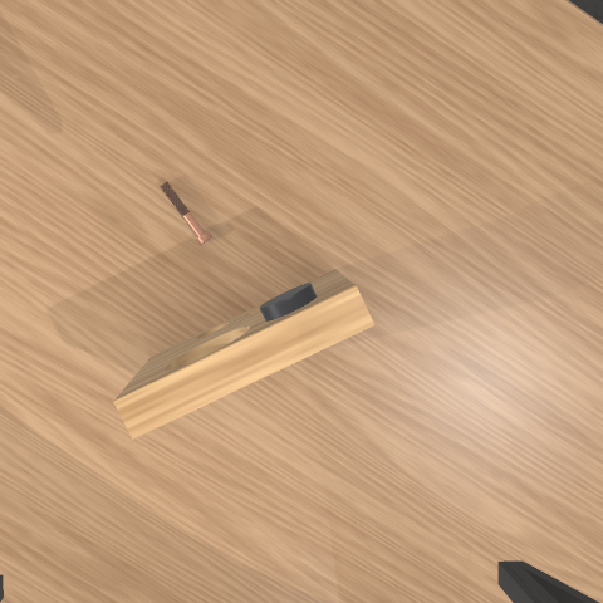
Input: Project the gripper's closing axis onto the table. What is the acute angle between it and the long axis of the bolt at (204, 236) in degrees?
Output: 54
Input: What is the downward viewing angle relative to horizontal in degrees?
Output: 83
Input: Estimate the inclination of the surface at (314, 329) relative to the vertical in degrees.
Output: 90
